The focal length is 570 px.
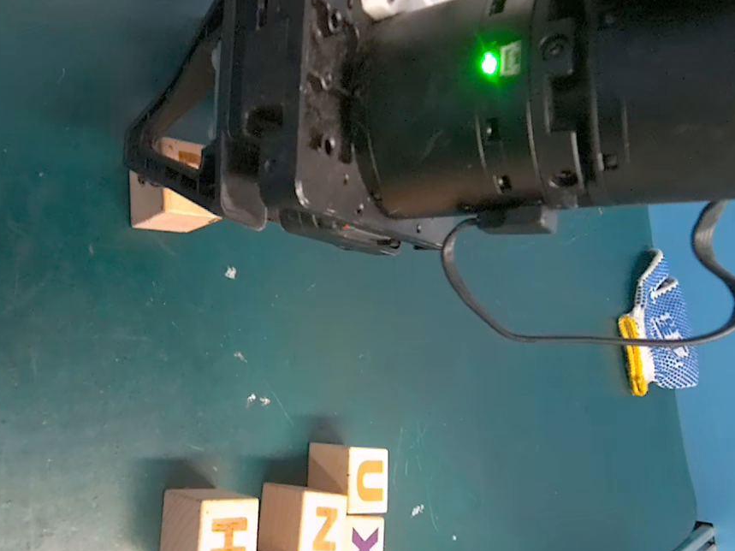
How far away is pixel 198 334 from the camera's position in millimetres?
253

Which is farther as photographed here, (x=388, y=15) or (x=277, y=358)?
(x=277, y=358)

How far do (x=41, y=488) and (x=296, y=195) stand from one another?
0.15m

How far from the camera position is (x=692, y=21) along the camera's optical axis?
0.13m

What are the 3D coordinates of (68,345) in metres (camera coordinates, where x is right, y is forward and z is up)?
(-0.117, 0.204, -0.026)

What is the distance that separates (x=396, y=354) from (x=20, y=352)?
225 mm

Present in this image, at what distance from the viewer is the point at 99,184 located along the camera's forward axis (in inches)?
8.68

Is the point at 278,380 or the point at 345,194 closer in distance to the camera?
the point at 345,194

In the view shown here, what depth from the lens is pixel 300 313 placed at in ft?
1.00

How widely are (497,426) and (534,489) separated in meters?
0.07

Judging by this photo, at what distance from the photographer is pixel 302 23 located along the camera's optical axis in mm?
147

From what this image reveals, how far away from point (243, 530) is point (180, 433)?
0.05m

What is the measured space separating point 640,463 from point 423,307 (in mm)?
362

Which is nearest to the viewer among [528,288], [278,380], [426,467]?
[278,380]

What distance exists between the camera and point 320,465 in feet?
0.96

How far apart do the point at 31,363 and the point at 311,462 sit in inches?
5.95

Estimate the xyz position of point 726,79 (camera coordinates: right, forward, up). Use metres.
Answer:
(0.065, 0.129, 0.035)

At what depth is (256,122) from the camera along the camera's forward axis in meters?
0.15

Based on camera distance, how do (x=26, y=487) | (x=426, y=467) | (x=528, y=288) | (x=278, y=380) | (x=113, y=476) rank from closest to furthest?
1. (x=26, y=487)
2. (x=113, y=476)
3. (x=278, y=380)
4. (x=426, y=467)
5. (x=528, y=288)

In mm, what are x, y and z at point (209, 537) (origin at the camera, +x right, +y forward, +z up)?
(-62, 216, -95)

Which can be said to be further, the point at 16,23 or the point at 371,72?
the point at 16,23

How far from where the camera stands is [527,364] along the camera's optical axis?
487 millimetres

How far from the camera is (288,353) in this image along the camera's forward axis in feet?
0.97
